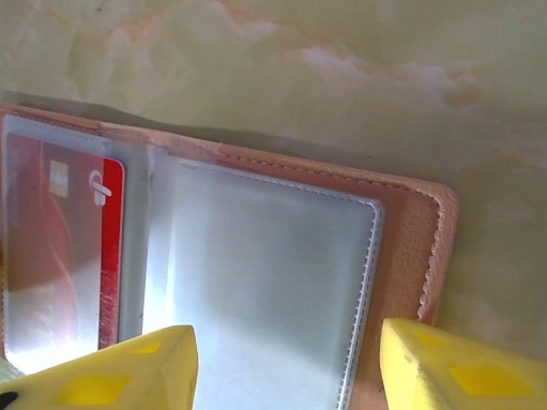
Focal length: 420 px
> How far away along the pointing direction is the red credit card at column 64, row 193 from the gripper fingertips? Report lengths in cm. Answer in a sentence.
Along where the gripper points, the separation between its tips and the red credit card at column 64, row 193 is 5.1 centimeters.
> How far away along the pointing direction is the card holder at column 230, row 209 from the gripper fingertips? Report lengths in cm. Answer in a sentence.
Along where the gripper points, the separation between its tips and the card holder at column 230, row 209 is 3.0 centimeters.
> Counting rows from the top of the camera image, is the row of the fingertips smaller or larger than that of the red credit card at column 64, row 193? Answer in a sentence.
The row number is larger for the fingertips.
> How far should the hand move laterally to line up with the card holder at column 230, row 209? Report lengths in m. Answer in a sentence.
The arm's lateral step to align the jaws with the card holder at column 230, row 209 is 0.015 meters left.
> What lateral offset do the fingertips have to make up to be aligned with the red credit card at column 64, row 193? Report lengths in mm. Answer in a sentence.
The off-center distance of the red credit card at column 64, row 193 from the gripper centerline is 72 millimeters left.
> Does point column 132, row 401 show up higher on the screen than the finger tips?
No.
